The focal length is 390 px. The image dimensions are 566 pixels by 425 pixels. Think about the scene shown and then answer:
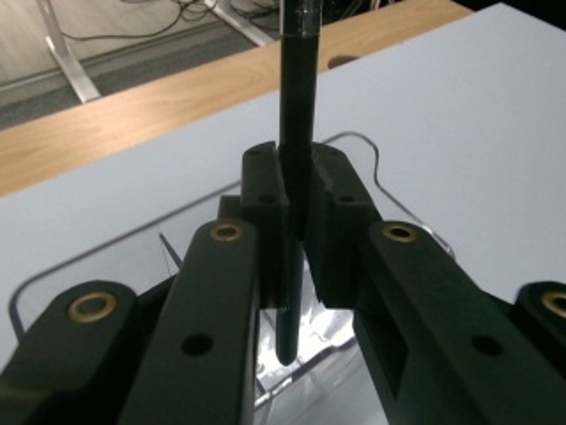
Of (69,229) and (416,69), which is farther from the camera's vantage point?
(416,69)

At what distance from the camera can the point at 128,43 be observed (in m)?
1.751

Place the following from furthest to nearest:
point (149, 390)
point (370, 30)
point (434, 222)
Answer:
point (370, 30)
point (434, 222)
point (149, 390)

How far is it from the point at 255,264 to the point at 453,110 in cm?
33.3

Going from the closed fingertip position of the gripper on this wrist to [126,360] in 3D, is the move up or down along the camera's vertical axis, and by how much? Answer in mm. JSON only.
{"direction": "down", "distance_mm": 28}

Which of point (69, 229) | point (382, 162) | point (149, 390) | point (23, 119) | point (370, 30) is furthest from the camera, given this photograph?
point (23, 119)

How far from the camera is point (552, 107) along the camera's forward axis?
0.362 metres

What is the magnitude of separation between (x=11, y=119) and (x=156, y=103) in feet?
4.351

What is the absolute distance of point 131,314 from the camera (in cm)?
6.3

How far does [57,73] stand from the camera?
1.550 m

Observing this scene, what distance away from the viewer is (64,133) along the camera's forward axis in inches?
12.47

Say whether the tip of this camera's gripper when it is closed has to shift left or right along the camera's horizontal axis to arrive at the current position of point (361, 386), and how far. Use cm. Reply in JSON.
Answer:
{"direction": "right", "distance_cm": 3.8}

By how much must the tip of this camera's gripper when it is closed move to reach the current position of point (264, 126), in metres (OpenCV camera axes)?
(-0.016, -0.065, 0.204)

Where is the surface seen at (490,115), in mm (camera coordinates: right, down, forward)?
(184, -86, 346)

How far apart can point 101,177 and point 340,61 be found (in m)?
0.288

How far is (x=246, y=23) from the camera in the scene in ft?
6.064

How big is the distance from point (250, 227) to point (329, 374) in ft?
0.447

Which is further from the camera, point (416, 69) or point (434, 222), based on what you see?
point (416, 69)

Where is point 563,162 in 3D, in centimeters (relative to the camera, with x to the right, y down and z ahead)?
(22.4, -4.0, 31.3)

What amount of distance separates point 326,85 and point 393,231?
300 mm

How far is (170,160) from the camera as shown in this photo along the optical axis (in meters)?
0.279

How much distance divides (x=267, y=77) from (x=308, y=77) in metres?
0.325

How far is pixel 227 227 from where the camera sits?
8.2cm

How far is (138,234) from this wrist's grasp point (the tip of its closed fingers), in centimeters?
13.9

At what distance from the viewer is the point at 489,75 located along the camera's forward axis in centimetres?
38.8

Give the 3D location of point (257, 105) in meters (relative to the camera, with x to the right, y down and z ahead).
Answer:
(-0.022, -0.092, 0.329)

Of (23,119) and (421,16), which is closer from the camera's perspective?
(421,16)
